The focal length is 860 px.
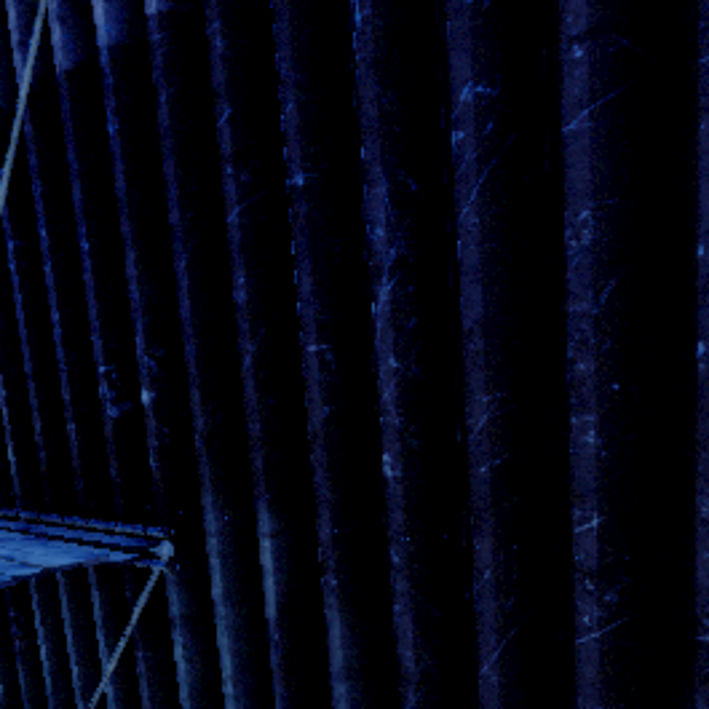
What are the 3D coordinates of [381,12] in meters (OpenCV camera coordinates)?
(0.11, -1.39, 4.09)

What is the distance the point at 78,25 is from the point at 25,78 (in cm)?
52

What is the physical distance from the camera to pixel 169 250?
5.42 m

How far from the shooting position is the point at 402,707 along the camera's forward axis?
4.10 metres

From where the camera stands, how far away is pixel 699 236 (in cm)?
312

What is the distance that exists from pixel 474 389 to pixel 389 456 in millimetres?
593

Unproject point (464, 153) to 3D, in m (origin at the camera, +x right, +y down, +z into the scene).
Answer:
(0.45, -0.76, 3.78)

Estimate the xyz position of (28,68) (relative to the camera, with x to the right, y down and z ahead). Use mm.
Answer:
(-2077, -1720, 5947)

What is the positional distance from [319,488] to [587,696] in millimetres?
1719

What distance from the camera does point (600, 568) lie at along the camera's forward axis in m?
3.38

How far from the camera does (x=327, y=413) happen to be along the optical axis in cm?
440

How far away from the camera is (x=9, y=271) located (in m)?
6.79

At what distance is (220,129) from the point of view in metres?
4.81

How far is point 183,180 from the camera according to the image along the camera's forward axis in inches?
201

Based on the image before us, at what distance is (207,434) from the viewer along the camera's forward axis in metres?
5.08

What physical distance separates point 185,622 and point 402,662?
1.90 meters
